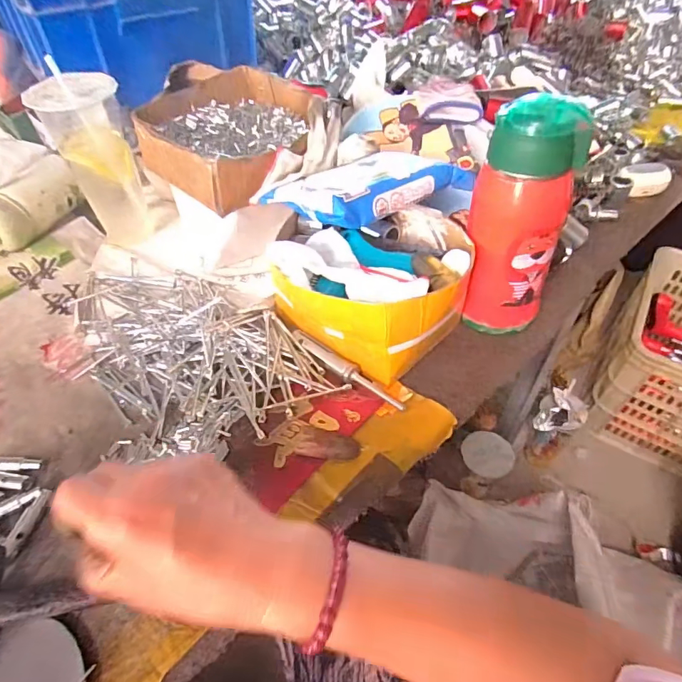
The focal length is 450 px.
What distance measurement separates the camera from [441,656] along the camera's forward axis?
0.25 meters

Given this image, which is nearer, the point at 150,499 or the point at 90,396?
the point at 150,499

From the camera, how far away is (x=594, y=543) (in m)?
0.68

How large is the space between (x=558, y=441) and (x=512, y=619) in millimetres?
739

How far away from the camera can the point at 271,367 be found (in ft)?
1.40

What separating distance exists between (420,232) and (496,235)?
0.07 m

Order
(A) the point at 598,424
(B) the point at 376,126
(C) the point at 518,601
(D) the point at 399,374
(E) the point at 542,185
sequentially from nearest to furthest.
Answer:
(C) the point at 518,601 < (E) the point at 542,185 < (D) the point at 399,374 < (B) the point at 376,126 < (A) the point at 598,424

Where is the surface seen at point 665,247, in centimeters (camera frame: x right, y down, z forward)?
(72.0, -20.7, 100.4)

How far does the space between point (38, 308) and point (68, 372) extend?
0.11 metres

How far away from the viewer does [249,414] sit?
1.313 feet

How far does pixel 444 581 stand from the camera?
26.1cm

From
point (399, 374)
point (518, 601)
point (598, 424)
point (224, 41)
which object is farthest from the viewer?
point (598, 424)

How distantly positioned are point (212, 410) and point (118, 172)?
317 millimetres

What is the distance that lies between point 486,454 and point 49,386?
673mm

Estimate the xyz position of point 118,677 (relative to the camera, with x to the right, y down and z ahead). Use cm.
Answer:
(-13.9, 21.0, 28.2)

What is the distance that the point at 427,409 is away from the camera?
39.5 centimetres

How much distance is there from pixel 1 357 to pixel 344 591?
438 mm

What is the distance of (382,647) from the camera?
241mm

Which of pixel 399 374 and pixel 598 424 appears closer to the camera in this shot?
pixel 399 374

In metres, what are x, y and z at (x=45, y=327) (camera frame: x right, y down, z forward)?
(-0.321, -0.015, 0.490)

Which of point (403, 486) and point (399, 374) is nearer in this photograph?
point (399, 374)

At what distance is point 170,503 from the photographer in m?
0.24

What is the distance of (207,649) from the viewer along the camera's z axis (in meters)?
0.29
